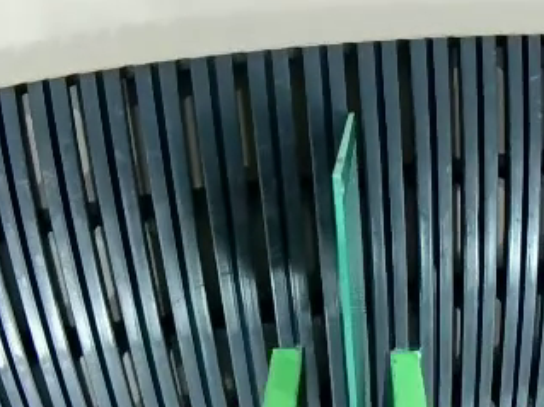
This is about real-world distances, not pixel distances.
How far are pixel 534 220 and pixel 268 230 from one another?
8.8cm

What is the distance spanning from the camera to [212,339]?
0.190m

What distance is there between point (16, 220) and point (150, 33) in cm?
7.1

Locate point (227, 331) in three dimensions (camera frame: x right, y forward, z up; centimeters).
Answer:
(-1.4, 19.0, -4.0)

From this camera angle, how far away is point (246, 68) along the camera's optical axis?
0.172 metres

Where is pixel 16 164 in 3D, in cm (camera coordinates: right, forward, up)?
(-7.6, 17.0, 1.2)

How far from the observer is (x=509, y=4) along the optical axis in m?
0.191

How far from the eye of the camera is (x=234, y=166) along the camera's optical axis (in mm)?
176

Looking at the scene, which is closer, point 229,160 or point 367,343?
point 229,160

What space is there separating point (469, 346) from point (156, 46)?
0.474 feet

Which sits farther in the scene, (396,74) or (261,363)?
(261,363)

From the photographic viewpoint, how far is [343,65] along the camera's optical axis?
0.171 meters

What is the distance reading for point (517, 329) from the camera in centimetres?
20.3

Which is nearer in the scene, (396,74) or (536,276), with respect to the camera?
(396,74)

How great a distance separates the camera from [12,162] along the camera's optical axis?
16.9cm

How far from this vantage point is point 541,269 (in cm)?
19.8

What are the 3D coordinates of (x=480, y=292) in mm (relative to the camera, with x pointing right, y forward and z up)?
(70, 197, -30)

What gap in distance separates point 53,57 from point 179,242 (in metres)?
0.072

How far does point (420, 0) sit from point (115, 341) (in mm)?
148

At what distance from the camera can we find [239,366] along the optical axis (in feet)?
0.635

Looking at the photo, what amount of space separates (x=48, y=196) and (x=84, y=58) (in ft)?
0.150
